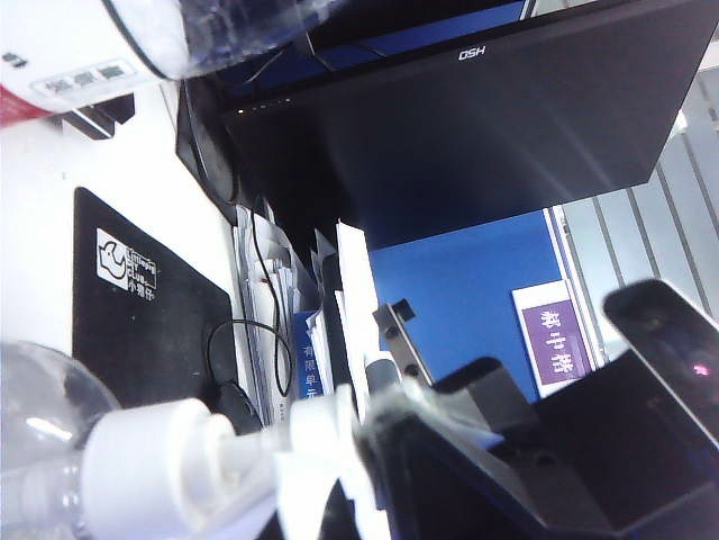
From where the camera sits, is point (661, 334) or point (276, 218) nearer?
point (661, 334)

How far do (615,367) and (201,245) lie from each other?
417 millimetres

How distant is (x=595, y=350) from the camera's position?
765mm

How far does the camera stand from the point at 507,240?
813mm

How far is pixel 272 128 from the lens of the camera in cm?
55.6

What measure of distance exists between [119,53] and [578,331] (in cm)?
76.3

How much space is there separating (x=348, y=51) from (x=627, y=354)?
468mm

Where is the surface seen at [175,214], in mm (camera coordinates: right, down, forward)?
(-175, -52, 462)

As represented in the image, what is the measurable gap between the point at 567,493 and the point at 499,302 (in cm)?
66.7

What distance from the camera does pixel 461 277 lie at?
81.2 centimetres

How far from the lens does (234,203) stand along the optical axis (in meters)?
0.60

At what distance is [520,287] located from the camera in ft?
2.62

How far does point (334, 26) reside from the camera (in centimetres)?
48.0

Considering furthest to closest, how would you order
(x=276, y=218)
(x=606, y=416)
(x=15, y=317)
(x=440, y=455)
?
(x=276, y=218), (x=15, y=317), (x=606, y=416), (x=440, y=455)

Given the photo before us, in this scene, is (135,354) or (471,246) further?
(471,246)

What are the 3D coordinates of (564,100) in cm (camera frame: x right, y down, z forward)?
(22.1, -19.3, 57.9)

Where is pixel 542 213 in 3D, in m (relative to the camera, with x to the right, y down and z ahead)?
(0.279, -0.094, 0.823)

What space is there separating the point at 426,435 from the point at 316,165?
1.762 feet

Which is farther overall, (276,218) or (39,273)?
(276,218)

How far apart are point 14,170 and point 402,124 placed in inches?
15.66

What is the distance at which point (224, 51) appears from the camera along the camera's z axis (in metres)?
0.14

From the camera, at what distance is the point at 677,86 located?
58.4 centimetres

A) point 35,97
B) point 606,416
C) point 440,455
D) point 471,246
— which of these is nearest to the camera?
point 440,455
